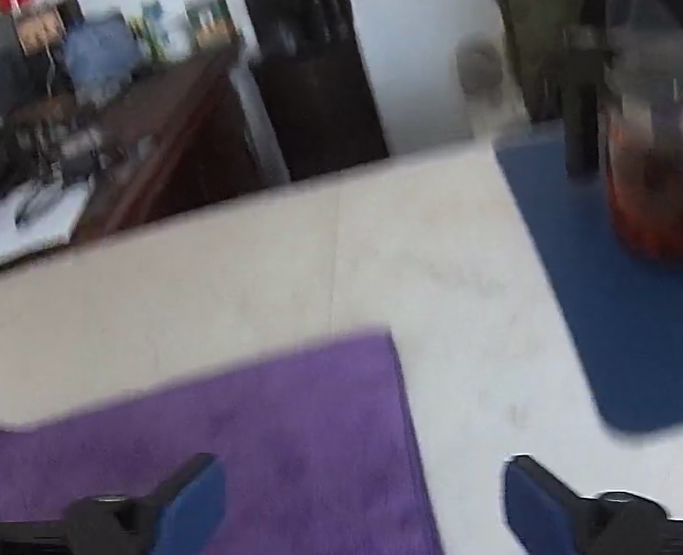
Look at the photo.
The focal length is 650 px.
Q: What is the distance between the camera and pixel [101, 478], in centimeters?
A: 38.3 centimeters
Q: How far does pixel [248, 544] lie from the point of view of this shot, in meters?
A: 0.311 meters
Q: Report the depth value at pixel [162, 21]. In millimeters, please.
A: 1900 millimeters
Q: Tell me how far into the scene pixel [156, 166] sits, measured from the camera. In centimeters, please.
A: 104.8 centimeters
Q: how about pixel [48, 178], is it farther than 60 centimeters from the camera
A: yes
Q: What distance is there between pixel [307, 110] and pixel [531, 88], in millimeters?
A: 712 millimeters
